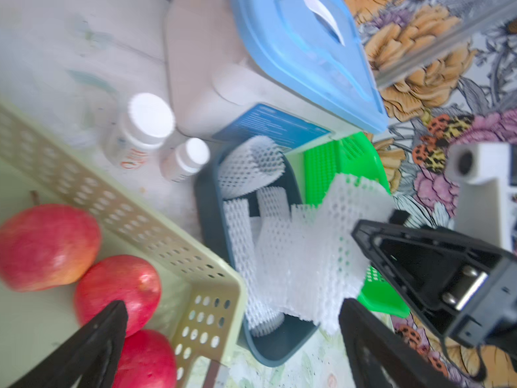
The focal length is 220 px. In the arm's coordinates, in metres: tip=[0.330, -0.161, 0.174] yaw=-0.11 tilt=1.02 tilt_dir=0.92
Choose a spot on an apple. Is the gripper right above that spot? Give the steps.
Apple: pixel (46, 242)
Spot straight below the gripper: (146, 296)
Gap right in the picture ≈ -0.069 m
Gap up in the picture ≈ 0.034 m
Picture right, in the arm's axes = (cos(yaw), sin(yaw)) = (cos(-0.11), sin(-0.11)) = (0.994, -0.110)
Picture up, in the arm's axes = (-sin(yaw), cos(yaw)) = (0.110, 0.994)
Move = gap right × picture right + gap up × picture up = -0.069 × (0.994, -0.110) + 0.034 × (0.110, 0.994) = (-0.065, 0.041) m
New position = tip + move = (0.330, -0.161) + (-0.065, 0.041) = (0.265, -0.120) m
Length of the move = √((-0.065)² + 0.041²) = 0.077 m
Lined up (within 0.02 m)? 0.077 ≥ 0.02, so no
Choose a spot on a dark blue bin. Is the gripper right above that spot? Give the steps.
Dark blue bin: pixel (272, 348)
Spot straight below the gripper: (146, 296)
Gap right in the picture ≈ 0.156 m
Gap up in the picture ≈ -0.060 m
Picture right, in the arm's axes = (cos(yaw), sin(yaw)) = (cos(-0.11), sin(-0.11)) = (0.994, -0.110)
Picture up, in the arm's axes = (-sin(yaw), cos(yaw)) = (0.110, 0.994)
Move = gap right × picture right + gap up × picture up = 0.156 × (0.994, -0.110) + (-0.060) × (0.110, 0.994) = (0.148, -0.077) m
New position = tip + move = (0.330, -0.161) + (0.148, -0.077) = (0.478, -0.238) m
Length of the move = √(0.148² + (-0.077)²) = 0.167 m
Lined up (within 0.02 m)? 0.167 ≥ 0.02, so no
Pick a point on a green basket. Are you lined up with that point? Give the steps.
Green basket: pixel (322, 166)
Spot straight below the gripper: (146, 296)
Gap right in the picture ≈ 0.334 m
Gap up in the picture ≈ 0.209 m
Picture right, in the arm's axes = (cos(yaw), sin(yaw)) = (cos(-0.11), sin(-0.11)) = (0.994, -0.110)
Picture up, in the arm's axes = (-sin(yaw), cos(yaw)) = (0.110, 0.994)
Move = gap right × picture right + gap up × picture up = 0.334 × (0.994, -0.110) + 0.209 × (0.110, 0.994) = (0.355, 0.171) m
New position = tip + move = (0.330, -0.161) + (0.355, 0.171) = (0.685, 0.010) m
Length of the move = √(0.355² + 0.171²) = 0.394 m
Lined up (within 0.02 m)? 0.394 ≥ 0.02, so no
